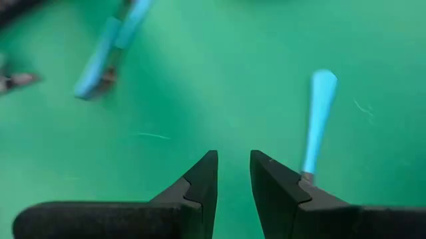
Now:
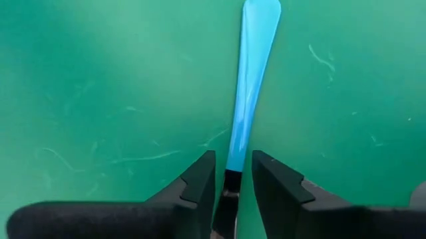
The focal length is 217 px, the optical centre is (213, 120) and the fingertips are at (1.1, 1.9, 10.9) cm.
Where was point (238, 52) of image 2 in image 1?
[308, 105]
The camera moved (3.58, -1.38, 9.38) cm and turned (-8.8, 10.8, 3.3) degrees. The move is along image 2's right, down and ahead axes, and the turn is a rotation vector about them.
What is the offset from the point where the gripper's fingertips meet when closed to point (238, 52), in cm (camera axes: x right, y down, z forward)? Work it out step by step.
In image 1: (308, 105)
Lens distortion: small
Corrected for the turn = (308, 105) rotated by (8.8, -10.8, -3.3) degrees = (262, 69)
Shift in x = 262 - 238 = 24 px
Pixels from centre = 262 - 213 = 49 px
Depth = (focal length × move right - pixels from centre × move ahead) / shift = (217 × 3.58 - 49 × 9.38) / 24 = (776.86 - 459.62) / 24 = 317.24 / 24 = 13.2 cm
Right of the camera = (x - centre x) × depth / focal length = (238 - 213) × 13.2 / 217 = 1.5 cm
Down from the camera = (y - centre y) × depth / focal length = (52 - 120) × 13.2 / 217 = -4.1 cm
From the fingertips = (right, down, depth) - fingertips = (1.5, -4.1, 13.2) - (1.1, 1.9, 10.9) = (0.4, -6.0, 2.3) cm
If I closed now, would that point be between the fingertips? no
